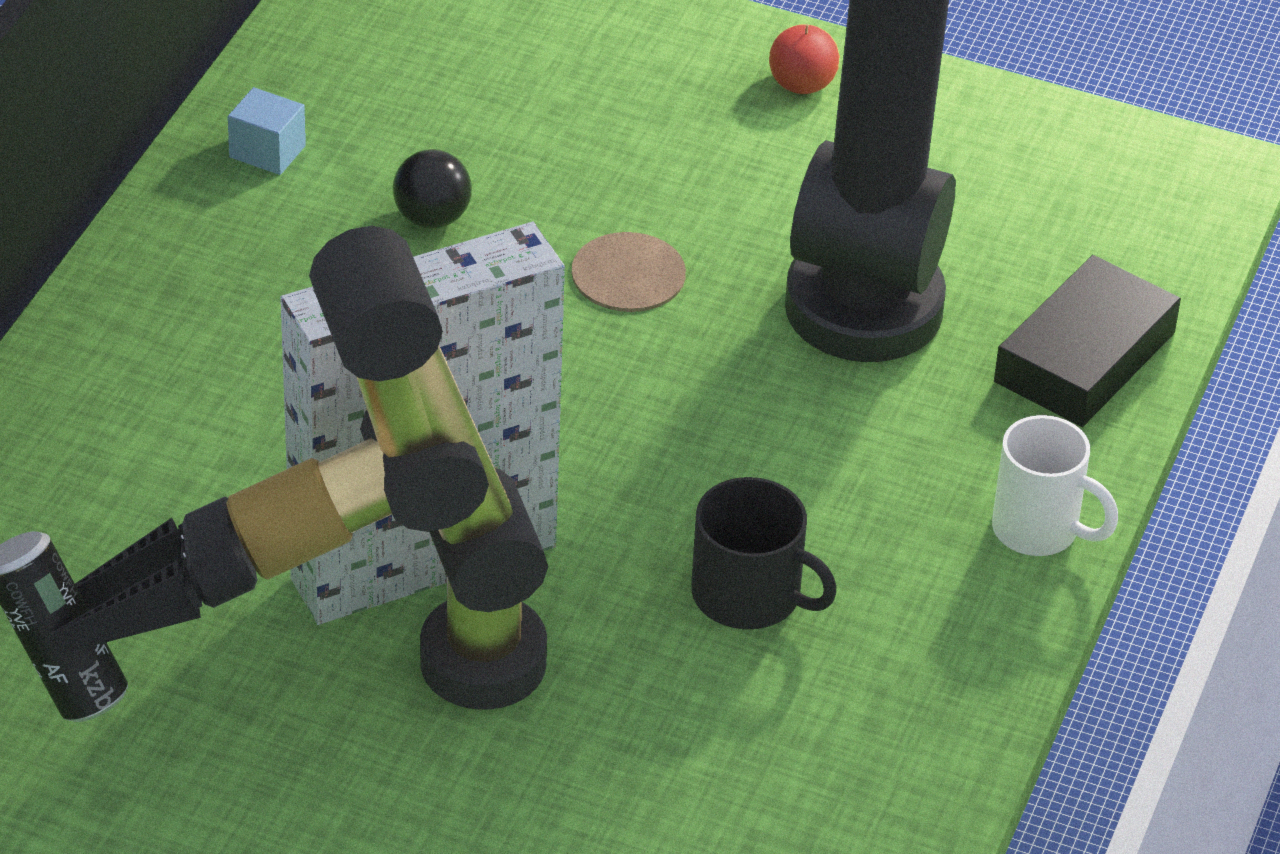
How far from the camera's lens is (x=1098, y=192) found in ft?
11.277

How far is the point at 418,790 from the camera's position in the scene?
2.926 m

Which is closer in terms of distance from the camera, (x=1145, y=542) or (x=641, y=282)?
(x=641, y=282)

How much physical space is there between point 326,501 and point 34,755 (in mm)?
322

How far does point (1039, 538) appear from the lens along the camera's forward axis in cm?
310.8

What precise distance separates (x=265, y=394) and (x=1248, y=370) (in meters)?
1.369

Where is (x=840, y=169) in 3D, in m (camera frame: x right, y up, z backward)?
(0.160, 0.206, -3.189)

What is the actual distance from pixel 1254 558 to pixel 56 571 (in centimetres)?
87.8

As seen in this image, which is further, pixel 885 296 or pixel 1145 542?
pixel 1145 542

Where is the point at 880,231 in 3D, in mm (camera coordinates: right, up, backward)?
(192, 156, -3194)

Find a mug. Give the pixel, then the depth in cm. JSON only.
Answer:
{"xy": [753, 555], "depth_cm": 299.8}

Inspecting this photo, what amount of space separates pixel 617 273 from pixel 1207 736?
0.662 meters

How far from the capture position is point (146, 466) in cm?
315.6

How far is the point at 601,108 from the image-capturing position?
349.4 cm

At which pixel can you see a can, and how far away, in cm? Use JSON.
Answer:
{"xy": [45, 610], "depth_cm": 280.8}

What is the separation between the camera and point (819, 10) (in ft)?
15.167

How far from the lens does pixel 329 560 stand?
2997 mm

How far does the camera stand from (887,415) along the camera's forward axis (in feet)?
10.594

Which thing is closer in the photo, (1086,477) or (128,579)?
(128,579)
